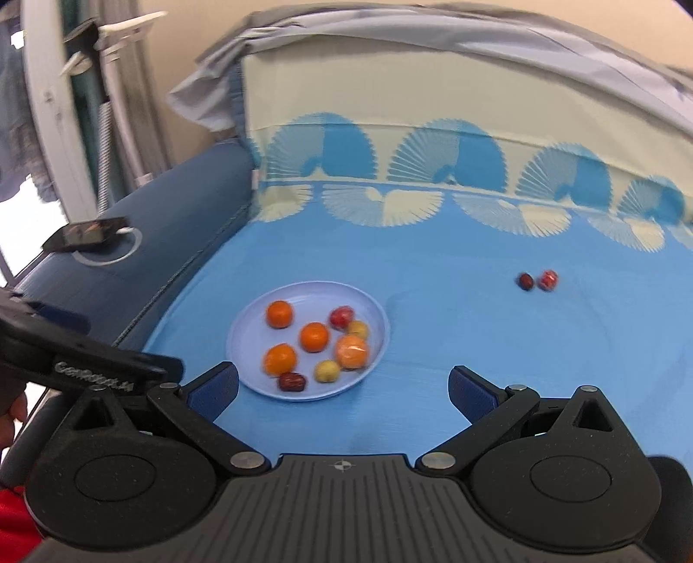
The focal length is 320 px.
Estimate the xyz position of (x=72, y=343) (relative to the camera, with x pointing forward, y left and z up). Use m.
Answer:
(0.094, 0.108, -0.021)

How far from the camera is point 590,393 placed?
0.239 ft

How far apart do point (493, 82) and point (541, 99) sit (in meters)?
0.12

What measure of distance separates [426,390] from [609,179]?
0.72m

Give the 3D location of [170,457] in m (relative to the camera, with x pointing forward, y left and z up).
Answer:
(0.053, 0.035, -0.034)

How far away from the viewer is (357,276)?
1.699ft

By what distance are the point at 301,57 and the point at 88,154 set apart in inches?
29.86

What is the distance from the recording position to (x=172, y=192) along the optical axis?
52.6cm

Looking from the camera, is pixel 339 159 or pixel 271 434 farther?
pixel 339 159

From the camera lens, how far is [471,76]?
0.56 m

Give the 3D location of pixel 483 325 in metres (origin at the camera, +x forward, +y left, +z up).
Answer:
(0.403, -0.186, -0.046)

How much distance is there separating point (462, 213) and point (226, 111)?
65.5 centimetres

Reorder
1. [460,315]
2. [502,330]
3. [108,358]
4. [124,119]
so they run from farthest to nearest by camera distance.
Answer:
[124,119], [460,315], [502,330], [108,358]

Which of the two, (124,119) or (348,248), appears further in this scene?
(124,119)

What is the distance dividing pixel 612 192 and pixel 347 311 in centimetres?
73.6

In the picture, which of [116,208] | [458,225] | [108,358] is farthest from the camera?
[458,225]

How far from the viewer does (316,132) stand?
2.263 ft

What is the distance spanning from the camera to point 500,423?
69 millimetres

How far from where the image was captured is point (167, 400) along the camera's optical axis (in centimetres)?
7.7

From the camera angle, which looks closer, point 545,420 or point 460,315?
point 545,420

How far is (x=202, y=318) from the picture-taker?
457mm

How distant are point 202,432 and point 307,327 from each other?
32.8cm

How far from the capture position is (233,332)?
402 mm
